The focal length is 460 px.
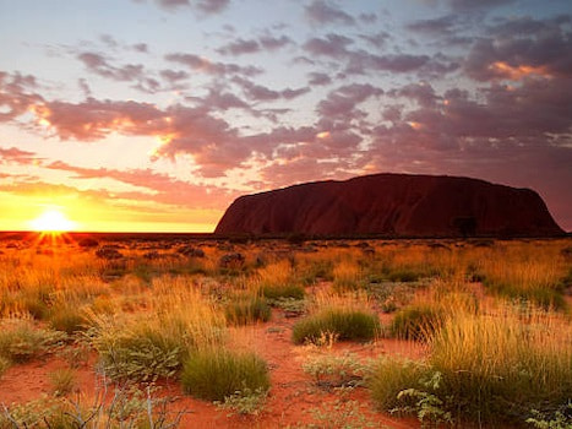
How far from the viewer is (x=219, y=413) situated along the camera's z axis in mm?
4564

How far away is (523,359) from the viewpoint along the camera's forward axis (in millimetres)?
4642

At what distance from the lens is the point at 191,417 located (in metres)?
4.50

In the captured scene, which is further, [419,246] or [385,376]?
[419,246]

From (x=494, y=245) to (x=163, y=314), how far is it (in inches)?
1258

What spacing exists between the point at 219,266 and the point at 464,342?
15.3m

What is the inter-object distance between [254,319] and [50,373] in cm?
421

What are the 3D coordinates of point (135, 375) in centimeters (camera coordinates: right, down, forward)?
(-185, 198, 563)

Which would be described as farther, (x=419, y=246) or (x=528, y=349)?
(x=419, y=246)

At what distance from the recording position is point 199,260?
68.3 ft

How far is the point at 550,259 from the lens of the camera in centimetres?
2049

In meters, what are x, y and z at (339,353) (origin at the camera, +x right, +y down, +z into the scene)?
(0.74, 1.94, 6.48)

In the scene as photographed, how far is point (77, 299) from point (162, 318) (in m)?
4.11

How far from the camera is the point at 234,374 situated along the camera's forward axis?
16.5 feet

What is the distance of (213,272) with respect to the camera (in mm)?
17411

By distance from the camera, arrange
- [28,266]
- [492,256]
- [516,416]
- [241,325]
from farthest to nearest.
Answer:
[492,256]
[28,266]
[241,325]
[516,416]

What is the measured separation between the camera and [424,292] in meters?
11.6

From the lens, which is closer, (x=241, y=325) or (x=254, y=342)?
(x=254, y=342)

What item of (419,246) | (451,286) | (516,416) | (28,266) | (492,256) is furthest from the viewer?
(419,246)

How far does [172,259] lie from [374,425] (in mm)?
19200

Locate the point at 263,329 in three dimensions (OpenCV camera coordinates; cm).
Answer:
(-41, 210, 847)

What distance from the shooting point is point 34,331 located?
7.30 metres

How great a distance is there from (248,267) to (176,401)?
1417cm
